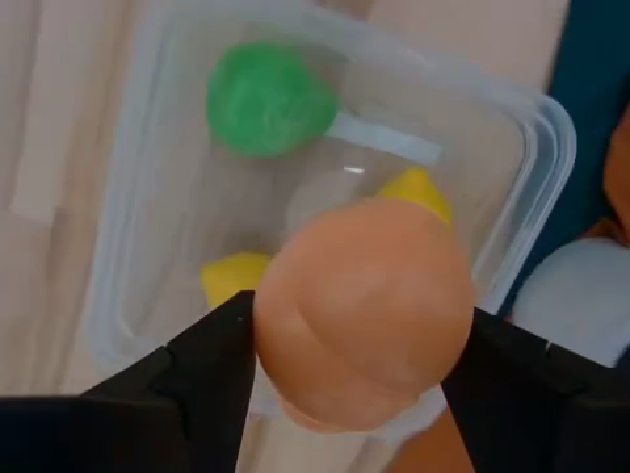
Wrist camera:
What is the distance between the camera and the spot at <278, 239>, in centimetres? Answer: 24.1 cm
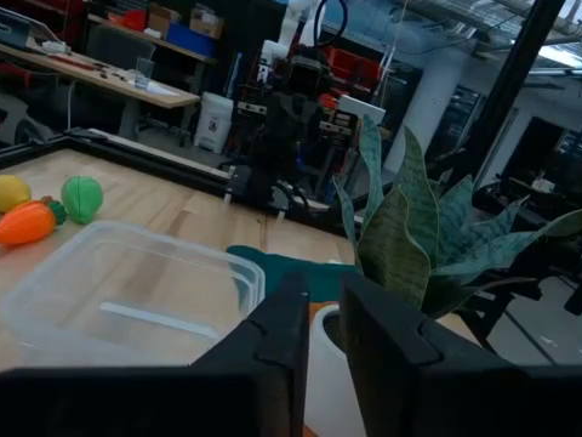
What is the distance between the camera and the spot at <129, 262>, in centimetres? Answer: 44.3 cm
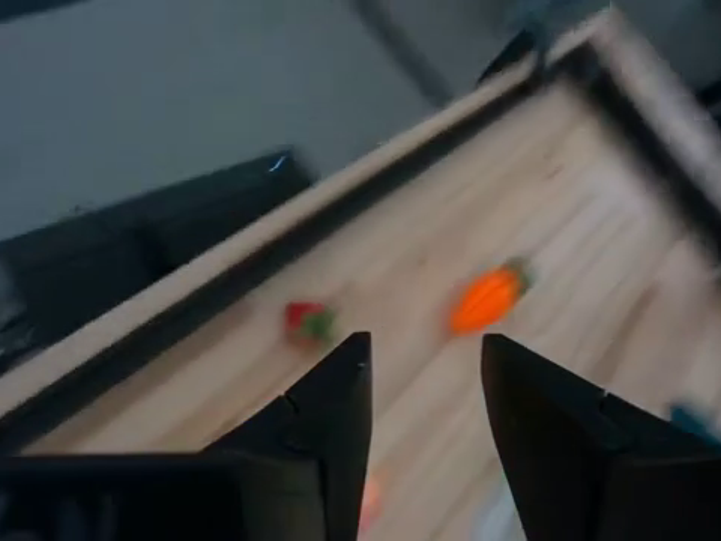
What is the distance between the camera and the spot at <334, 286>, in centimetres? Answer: 38.3 cm
